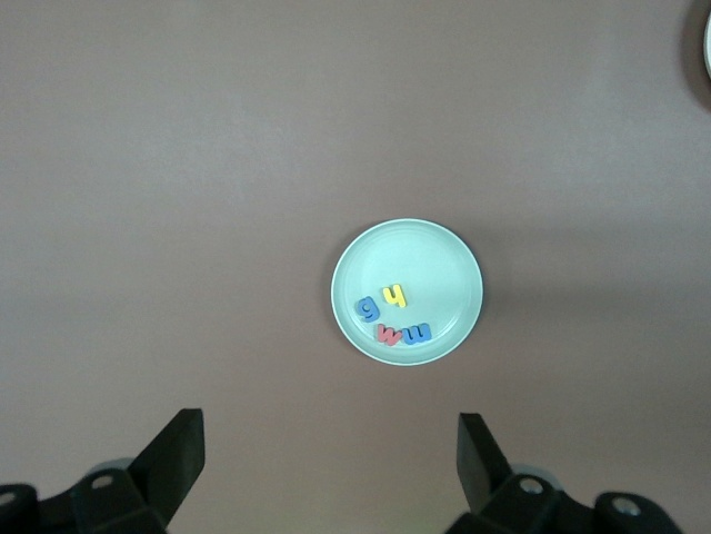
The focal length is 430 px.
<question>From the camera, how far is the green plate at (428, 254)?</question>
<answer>roughly 581 mm</answer>
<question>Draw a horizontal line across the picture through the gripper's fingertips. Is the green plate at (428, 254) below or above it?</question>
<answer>above</answer>
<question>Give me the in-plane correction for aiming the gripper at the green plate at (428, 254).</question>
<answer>right 103 mm; up 49 mm</answer>
